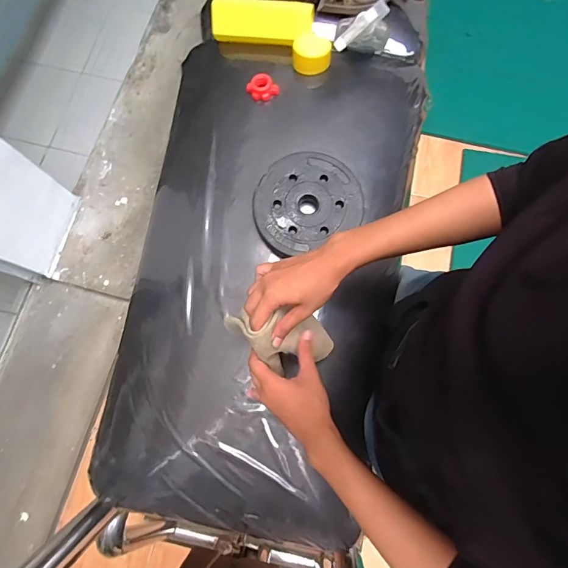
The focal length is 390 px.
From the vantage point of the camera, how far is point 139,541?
0.817m

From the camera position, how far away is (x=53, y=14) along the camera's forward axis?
185.6 cm

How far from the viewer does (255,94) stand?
66.7 cm

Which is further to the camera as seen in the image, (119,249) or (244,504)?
(119,249)

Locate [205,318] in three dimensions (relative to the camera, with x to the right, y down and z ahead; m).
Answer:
(-0.126, 0.055, 0.623)

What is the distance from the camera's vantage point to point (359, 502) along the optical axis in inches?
14.68

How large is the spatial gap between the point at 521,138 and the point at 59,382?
212.6cm

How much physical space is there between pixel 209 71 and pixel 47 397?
3.542 ft

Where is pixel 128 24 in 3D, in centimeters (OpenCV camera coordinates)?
(-70.7, -117.8, 177.3)

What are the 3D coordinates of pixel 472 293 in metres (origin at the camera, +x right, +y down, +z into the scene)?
(0.133, 0.007, 0.276)

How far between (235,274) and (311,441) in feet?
0.993

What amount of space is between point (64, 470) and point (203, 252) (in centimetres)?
93.9

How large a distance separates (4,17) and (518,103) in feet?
7.531

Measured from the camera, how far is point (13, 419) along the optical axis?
119.2cm

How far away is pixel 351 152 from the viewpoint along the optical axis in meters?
0.652

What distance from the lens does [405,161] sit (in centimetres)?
67.7

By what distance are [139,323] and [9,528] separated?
108.5 centimetres

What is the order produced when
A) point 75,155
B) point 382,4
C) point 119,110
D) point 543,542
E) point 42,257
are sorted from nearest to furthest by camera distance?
point 543,542
point 382,4
point 42,257
point 119,110
point 75,155

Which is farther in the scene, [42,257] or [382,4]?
[42,257]

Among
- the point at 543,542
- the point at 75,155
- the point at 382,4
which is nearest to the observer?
the point at 543,542

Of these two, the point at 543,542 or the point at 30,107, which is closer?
the point at 543,542

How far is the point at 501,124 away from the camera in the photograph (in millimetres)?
1771

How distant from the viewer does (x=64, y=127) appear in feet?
5.549
